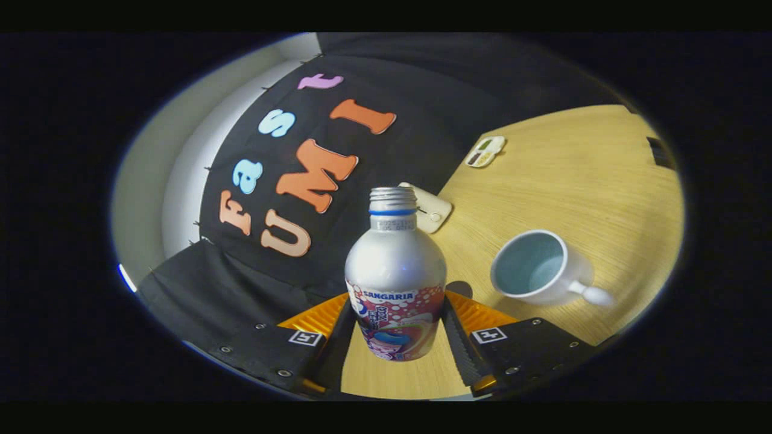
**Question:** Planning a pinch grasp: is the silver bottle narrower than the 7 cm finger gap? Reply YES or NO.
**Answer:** YES.

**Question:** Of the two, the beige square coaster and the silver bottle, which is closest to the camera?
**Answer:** The silver bottle.

